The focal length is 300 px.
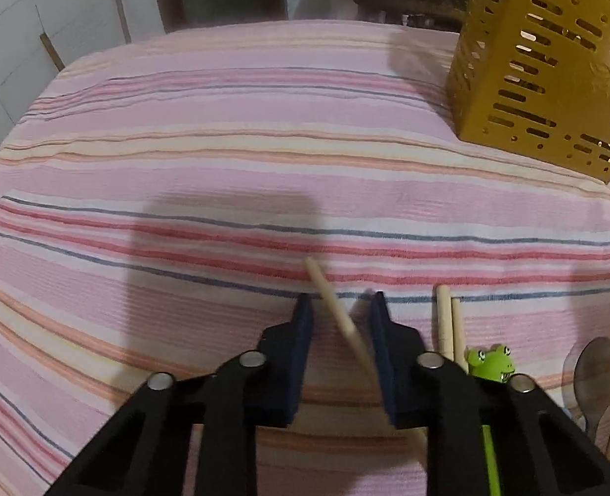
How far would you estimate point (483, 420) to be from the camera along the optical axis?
0.06 metres

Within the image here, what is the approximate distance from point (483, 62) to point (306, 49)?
0.516 ft

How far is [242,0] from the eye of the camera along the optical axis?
1.06 metres

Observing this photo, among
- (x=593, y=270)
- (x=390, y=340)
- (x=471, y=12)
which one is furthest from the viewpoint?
(x=471, y=12)

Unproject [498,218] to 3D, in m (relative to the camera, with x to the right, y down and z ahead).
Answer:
(0.102, -0.015, 0.138)

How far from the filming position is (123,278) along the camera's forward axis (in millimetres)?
132

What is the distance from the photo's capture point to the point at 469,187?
0.15m

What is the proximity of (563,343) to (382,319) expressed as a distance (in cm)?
9.9

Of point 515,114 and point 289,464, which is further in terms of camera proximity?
point 515,114

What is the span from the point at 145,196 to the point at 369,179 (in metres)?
0.12

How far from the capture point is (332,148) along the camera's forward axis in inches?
6.47

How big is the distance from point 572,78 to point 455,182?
0.10 meters

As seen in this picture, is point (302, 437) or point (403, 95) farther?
point (403, 95)

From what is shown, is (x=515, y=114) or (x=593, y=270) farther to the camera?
(x=515, y=114)

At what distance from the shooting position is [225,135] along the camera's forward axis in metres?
0.17

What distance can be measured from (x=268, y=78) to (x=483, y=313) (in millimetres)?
208

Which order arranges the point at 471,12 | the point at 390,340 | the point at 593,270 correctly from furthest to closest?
the point at 471,12 → the point at 593,270 → the point at 390,340

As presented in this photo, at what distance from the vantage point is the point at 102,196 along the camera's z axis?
0.16m

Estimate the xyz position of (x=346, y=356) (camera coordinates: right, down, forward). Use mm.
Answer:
(15, 43, 114)

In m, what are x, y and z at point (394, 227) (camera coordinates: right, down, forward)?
(0.042, -0.010, 0.139)

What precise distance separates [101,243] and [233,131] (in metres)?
0.10

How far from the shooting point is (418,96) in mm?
189

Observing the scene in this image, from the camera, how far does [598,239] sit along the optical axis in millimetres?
123
